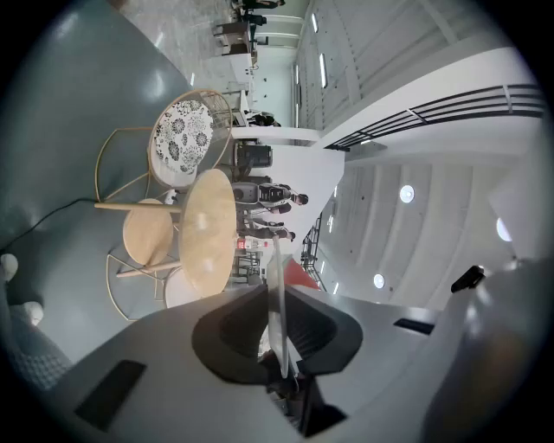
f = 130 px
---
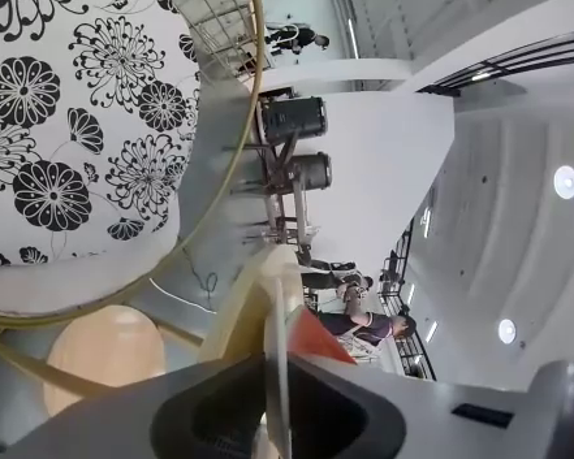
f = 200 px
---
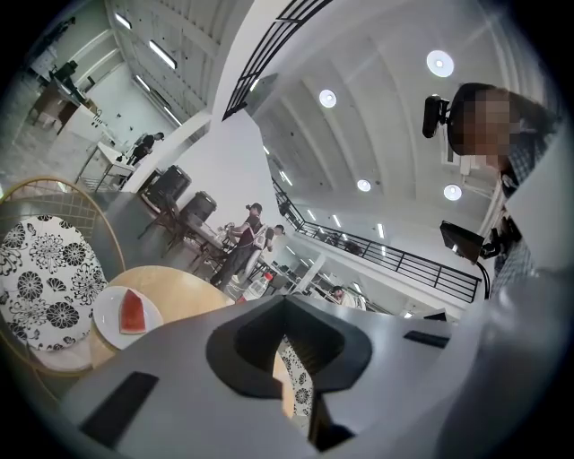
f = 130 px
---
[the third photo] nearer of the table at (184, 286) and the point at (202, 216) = The table at (184, 286).
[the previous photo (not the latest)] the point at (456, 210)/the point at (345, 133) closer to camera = The point at (345, 133).
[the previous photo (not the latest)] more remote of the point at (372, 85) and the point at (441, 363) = The point at (441, 363).
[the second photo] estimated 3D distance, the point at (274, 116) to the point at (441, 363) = 6.8 m.
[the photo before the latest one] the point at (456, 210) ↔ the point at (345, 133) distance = 4.1 m.
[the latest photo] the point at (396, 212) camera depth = 4.2 m.
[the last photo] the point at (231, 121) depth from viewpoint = 3.1 m.
